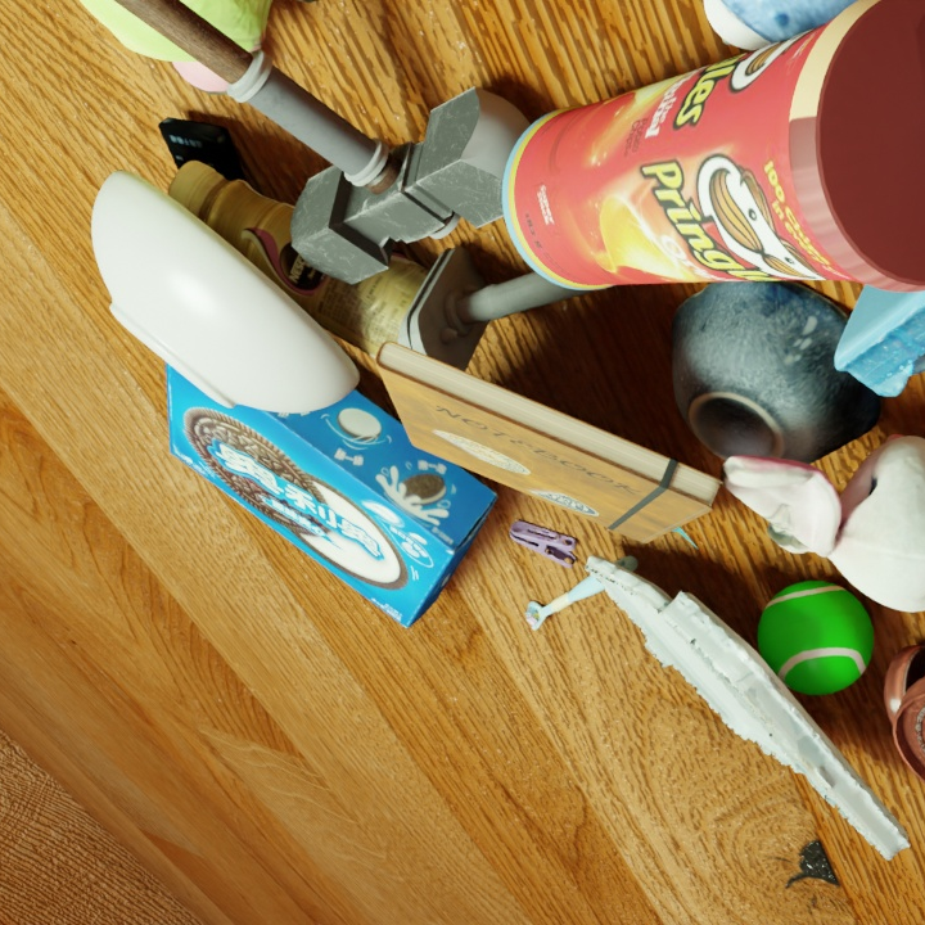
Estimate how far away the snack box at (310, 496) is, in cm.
84.4
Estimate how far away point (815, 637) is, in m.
0.646
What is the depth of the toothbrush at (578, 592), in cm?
83.1
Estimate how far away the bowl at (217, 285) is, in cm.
67.4
